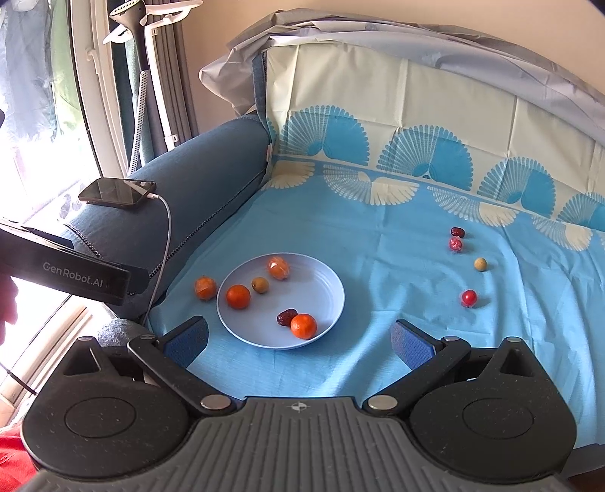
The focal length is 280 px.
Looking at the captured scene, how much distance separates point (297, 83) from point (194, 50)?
1.887 feet

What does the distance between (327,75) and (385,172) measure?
0.315 metres

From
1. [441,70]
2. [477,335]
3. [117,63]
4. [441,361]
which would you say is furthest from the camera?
[117,63]

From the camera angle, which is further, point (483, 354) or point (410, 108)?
point (410, 108)

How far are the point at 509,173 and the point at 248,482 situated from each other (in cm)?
85.3

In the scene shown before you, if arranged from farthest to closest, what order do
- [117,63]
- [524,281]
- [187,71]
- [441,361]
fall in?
[187,71], [117,63], [524,281], [441,361]

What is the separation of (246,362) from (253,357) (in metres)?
0.012

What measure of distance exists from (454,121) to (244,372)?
741mm

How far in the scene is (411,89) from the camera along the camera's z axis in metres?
0.606

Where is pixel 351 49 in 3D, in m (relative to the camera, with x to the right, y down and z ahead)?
(0.134, -0.545, 0.604)

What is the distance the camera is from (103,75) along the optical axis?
0.753 m

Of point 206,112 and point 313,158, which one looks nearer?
point 313,158

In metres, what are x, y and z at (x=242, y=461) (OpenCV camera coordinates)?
(-0.010, 0.037, 0.040)

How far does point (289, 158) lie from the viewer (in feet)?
2.604

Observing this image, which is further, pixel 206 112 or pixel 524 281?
pixel 206 112

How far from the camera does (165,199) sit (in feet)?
1.522

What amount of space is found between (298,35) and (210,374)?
2.744 feet

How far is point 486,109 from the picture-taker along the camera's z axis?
1.814 feet

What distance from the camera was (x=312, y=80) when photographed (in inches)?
26.63

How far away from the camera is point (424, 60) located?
21.44 inches

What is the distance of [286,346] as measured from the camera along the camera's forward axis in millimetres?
361

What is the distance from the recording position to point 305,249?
0.552m

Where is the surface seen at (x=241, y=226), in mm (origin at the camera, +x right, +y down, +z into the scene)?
(-127, -60, 599)
